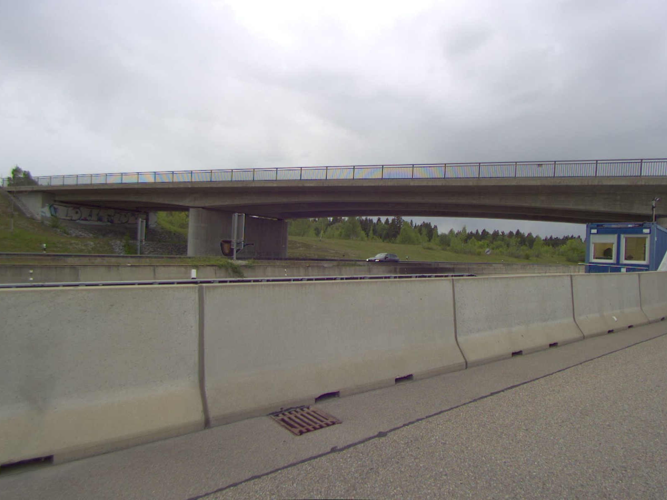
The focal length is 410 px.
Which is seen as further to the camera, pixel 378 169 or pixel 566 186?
pixel 378 169

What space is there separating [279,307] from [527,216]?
41.7 m

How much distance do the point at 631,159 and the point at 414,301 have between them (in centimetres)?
2980

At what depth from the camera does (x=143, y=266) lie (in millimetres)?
20876

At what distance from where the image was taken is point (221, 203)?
139 feet

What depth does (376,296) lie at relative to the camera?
4.82 metres

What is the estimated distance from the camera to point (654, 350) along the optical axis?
22.0 feet

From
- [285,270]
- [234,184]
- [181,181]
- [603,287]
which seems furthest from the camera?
[181,181]

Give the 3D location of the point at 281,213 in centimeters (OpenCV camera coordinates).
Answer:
(-644, -428, 5102)

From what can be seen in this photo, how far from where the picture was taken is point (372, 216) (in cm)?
4752

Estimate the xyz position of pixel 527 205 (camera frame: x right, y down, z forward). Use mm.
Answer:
(14871, -3279, 31526)

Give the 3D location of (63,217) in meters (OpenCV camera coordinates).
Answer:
(-35.49, -4.13, 53.78)

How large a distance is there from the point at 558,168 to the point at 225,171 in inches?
1116

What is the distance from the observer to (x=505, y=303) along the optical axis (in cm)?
639

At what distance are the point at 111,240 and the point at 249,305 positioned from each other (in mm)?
48591

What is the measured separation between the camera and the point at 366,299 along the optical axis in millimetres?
4723

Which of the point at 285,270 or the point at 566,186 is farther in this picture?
the point at 566,186

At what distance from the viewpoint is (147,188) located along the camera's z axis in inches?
1759

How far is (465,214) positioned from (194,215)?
93.1 ft

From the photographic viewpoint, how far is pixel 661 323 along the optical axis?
9372 millimetres

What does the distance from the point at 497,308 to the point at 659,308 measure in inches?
285

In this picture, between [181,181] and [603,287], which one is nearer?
[603,287]

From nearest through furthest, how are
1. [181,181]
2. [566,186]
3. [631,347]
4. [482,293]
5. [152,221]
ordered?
[482,293] < [631,347] < [566,186] < [181,181] < [152,221]
